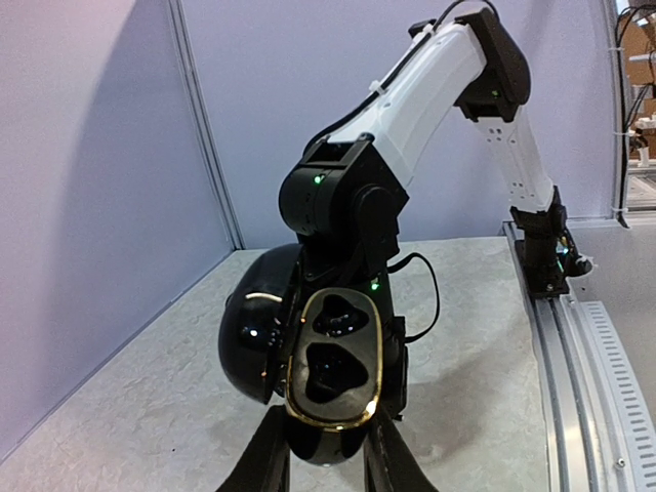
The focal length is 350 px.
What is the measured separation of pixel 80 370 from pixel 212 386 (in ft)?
1.042

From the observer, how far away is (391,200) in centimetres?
22.4

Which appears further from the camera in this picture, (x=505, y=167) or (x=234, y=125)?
(x=234, y=125)

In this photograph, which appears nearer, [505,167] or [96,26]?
[505,167]

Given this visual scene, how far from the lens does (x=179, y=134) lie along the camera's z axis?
82.7 centimetres

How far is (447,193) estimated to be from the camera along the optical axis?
2.489 ft

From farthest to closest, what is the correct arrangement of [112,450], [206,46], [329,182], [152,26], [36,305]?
[206,46] > [152,26] > [36,305] > [112,450] > [329,182]

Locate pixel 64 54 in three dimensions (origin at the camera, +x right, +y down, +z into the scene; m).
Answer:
(-0.524, -0.375, 0.494)

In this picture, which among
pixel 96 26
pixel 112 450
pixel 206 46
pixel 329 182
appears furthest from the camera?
pixel 206 46

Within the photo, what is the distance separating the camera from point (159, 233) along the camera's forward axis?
758 mm

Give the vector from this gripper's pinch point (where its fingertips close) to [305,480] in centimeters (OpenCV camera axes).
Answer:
(-2.0, 18.9, 20.6)

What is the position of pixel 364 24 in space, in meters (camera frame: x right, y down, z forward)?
(0.084, -0.474, 0.658)

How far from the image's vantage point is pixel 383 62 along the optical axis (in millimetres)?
684

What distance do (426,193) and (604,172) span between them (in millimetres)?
431

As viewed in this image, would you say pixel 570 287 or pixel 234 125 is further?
pixel 234 125

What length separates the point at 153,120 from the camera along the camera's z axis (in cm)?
73.8

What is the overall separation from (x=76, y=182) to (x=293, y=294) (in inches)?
23.27

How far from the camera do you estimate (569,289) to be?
458 millimetres

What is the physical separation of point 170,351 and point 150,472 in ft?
0.855

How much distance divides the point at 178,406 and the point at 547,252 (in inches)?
24.23

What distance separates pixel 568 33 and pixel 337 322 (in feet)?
2.601

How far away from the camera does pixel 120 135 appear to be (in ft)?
2.141

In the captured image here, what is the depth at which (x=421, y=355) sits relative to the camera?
1.436 ft

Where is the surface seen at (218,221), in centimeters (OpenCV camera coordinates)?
(-30.3, -5.7, 96.1)

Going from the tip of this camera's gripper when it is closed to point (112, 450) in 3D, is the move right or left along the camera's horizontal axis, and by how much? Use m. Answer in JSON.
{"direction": "left", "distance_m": 0.289}

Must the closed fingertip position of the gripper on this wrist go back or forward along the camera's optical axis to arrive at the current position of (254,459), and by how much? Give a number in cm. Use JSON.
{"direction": "back", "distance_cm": 2.7}

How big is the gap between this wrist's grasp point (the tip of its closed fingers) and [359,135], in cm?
19.1
